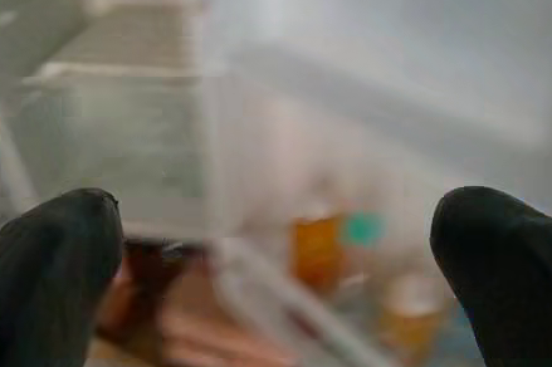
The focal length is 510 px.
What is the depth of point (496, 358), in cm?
8.3
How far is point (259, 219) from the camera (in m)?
0.62
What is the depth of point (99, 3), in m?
0.95
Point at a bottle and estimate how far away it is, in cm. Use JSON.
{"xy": [316, 226], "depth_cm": 50.7}
